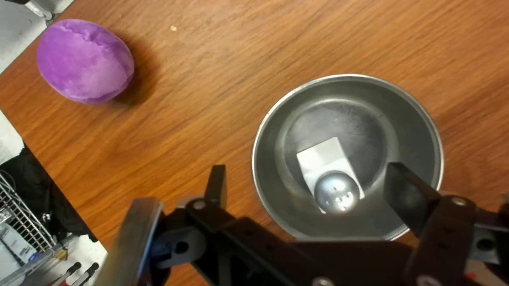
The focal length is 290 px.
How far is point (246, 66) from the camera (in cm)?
23.4
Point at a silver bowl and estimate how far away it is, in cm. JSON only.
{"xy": [352, 107], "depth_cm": 22.3}
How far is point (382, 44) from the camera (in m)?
0.216
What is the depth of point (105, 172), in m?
0.273
